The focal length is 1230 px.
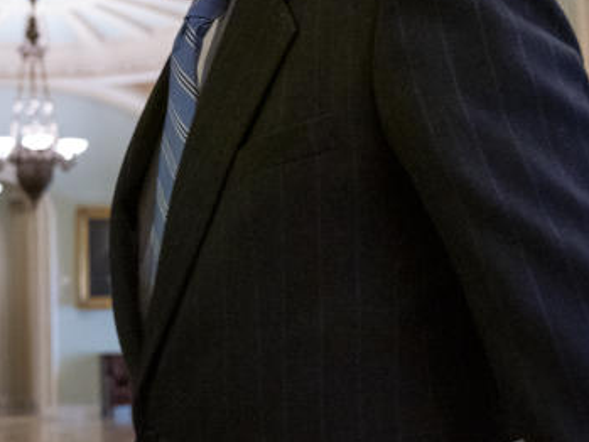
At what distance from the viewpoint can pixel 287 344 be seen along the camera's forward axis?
91 cm

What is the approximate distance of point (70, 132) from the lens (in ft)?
60.6

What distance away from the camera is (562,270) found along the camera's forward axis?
811mm

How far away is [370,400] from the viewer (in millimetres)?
890

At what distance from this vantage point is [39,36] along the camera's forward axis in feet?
55.4

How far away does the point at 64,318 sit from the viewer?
1844 centimetres

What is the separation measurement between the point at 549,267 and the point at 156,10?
15.4 meters

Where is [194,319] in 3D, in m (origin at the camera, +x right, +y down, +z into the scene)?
(-0.08, 0.07, 0.95)

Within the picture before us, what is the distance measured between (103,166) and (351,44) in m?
18.2

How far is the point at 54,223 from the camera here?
60.7 ft

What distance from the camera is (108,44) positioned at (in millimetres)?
17524

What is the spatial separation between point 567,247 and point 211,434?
0.31m

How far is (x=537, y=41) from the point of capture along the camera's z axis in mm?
893

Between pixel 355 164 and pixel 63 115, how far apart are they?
17987mm

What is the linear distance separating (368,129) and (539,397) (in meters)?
0.23

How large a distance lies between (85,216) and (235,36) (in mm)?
17929

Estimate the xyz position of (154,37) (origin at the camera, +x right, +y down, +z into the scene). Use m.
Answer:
(-1.97, -2.57, 17.21)

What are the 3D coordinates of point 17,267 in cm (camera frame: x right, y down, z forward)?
(-448, 74, 2012)
